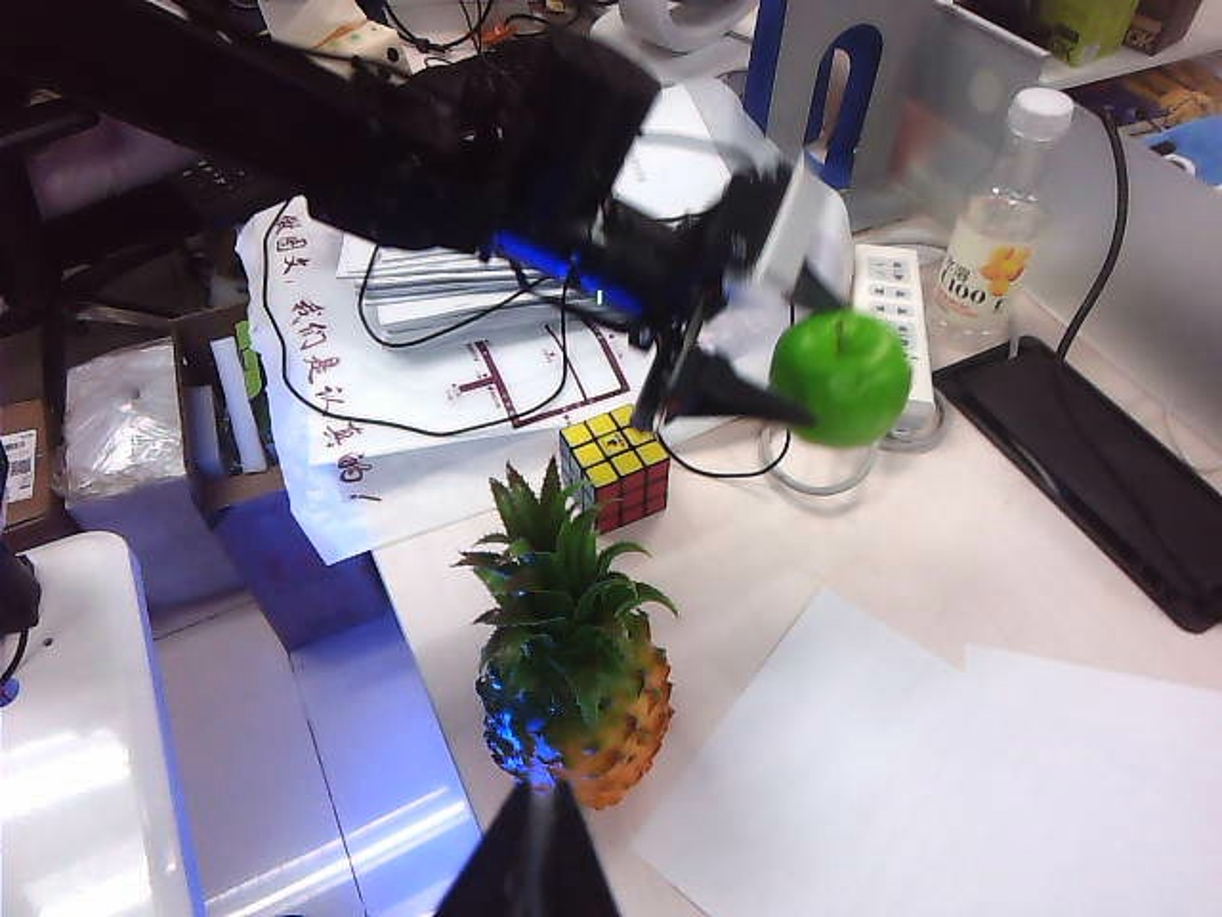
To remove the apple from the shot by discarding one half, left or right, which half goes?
right
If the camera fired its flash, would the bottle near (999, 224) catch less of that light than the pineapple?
yes
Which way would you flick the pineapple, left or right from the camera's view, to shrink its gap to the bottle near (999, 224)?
right
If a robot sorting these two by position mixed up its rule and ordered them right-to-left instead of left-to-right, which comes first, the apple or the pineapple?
the apple
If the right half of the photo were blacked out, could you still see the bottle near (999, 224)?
no
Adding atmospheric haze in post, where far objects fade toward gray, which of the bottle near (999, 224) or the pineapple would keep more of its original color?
the pineapple
